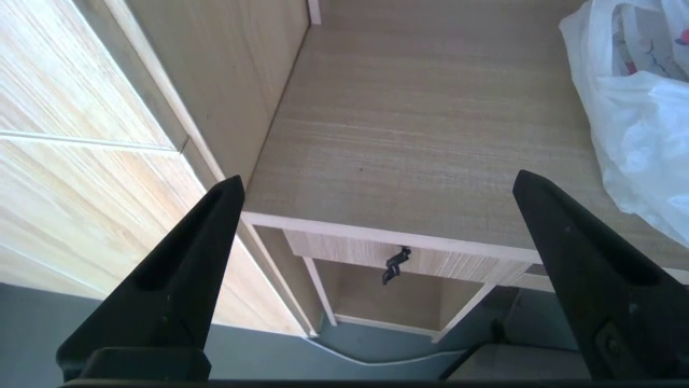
What depth does the camera see point (389, 250) at? Answer in inches. Leave out the unit.
Answer:
16.5
Who is nearer to the camera, point (255, 35) or point (113, 326)?
Answer:
point (113, 326)
Calculate the distance from point (113, 326) to point (160, 364). Answer in inches. Leave out the unit.
Answer:
0.6
More than 6 inches between the camera and the bag at (646, 108)?
Answer:
Yes.
Give me the range from the camera to point (262, 330). Answer in inches. Leave out the unit.
Answer:
35.0
Give me the range from the camera to point (329, 152). Answer in inches. Leave out the unit.
Answer:
15.7
